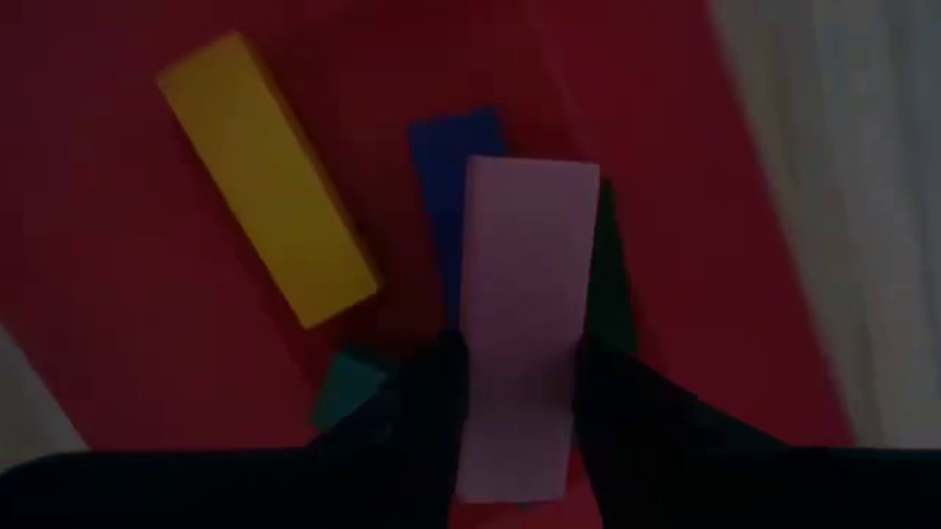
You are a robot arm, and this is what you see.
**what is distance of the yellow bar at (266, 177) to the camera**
~0.125 m.

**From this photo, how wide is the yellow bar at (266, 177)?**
~0.026 m.

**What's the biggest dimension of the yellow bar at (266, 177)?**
~0.075 m.

